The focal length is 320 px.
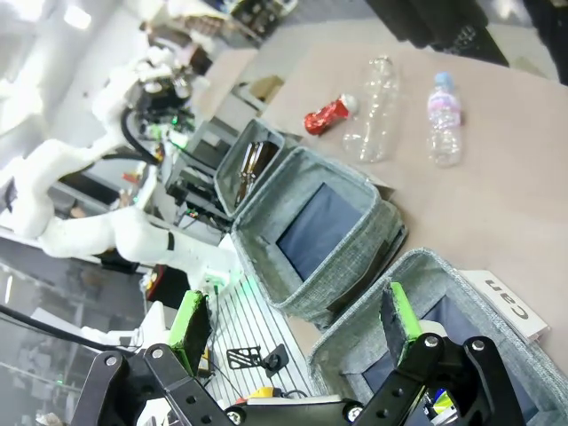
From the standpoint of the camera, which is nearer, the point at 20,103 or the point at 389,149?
the point at 389,149

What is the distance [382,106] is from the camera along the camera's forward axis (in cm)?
61.2

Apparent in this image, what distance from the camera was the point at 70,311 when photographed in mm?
3525

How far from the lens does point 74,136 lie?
172.28 inches

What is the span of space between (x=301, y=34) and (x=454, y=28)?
3.879 metres

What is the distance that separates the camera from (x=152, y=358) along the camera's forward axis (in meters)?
0.100

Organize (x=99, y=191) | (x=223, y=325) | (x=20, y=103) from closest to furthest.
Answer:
(x=223, y=325) → (x=20, y=103) → (x=99, y=191)

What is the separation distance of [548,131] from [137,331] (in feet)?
4.788

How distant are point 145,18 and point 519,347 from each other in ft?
19.101

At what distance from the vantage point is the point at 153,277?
2.583 m

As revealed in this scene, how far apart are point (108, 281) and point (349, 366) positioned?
15.211 feet

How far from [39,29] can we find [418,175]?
4.879 m

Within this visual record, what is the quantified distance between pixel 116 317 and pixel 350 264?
4.570 meters

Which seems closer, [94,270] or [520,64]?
[520,64]

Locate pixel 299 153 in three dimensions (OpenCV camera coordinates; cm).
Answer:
(3.0, -13.3, 63.7)

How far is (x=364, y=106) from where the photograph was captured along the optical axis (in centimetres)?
66.1

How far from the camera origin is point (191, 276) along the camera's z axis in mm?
1025

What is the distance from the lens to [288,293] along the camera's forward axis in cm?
54.0

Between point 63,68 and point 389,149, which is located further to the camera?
point 63,68

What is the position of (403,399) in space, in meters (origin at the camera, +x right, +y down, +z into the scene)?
(0.035, 0.054, 0.081)

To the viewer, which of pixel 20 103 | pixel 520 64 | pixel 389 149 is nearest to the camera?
pixel 389 149

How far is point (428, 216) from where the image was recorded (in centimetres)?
43.9

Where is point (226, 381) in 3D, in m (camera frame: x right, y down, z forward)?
(-0.169, 0.472, 0.849)
